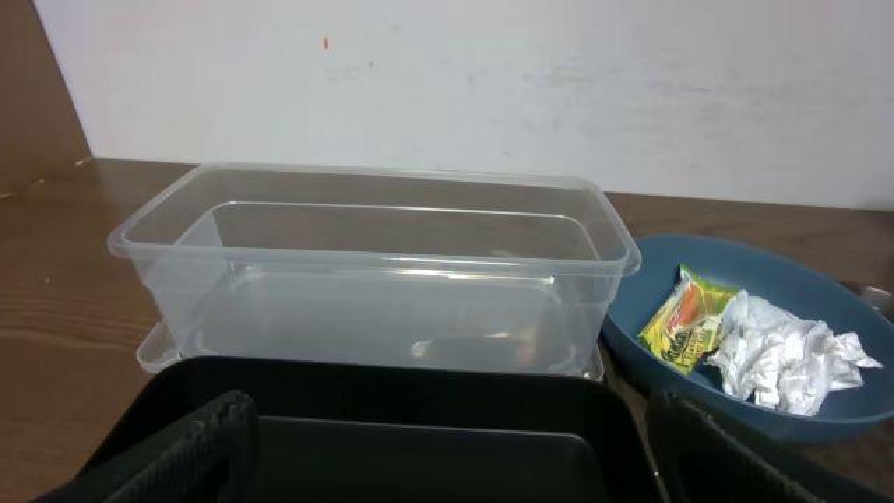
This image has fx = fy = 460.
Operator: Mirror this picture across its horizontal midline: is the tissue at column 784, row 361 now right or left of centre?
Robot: right
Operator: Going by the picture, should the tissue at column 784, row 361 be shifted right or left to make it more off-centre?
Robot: right
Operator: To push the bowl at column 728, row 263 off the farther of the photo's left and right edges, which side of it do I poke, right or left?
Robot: right
